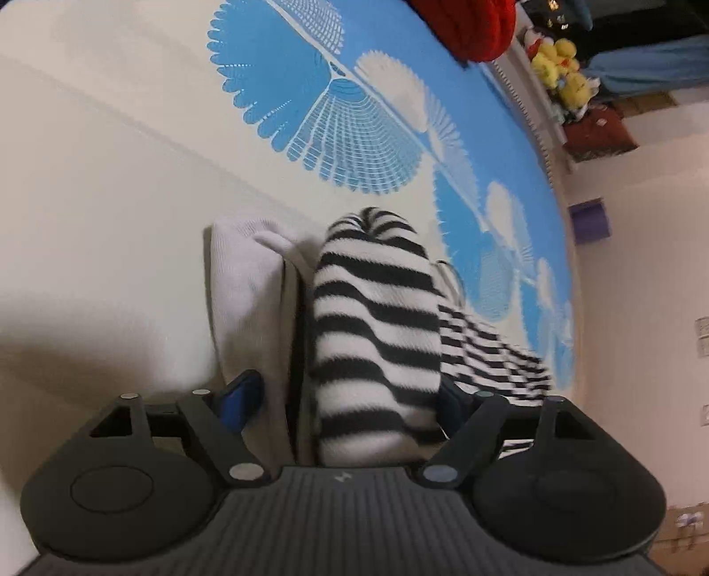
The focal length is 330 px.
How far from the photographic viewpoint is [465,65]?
2.054 feet

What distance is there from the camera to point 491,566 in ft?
0.12

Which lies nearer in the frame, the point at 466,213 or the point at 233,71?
the point at 233,71

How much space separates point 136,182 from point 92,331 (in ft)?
0.26

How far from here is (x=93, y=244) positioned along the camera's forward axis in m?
0.12

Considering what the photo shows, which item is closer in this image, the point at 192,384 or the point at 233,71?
the point at 192,384

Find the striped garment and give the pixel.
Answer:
[377, 337]

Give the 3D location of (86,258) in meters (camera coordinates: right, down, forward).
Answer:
(-0.123, -0.020, 0.118)

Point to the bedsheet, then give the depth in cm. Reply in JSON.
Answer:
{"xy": [133, 177], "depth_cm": 13.8}

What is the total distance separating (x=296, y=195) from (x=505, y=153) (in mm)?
651

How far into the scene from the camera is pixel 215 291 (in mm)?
165

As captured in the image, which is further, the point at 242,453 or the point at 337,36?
the point at 337,36

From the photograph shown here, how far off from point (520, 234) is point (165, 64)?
2.148ft

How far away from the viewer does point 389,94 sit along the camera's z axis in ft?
1.10

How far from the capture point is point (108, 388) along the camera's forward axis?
0.12 meters

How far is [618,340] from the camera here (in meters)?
1.13

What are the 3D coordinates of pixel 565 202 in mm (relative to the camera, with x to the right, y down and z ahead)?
(927, -423, 1165)

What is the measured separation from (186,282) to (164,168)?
0.07m

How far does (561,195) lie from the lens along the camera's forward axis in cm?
117.6
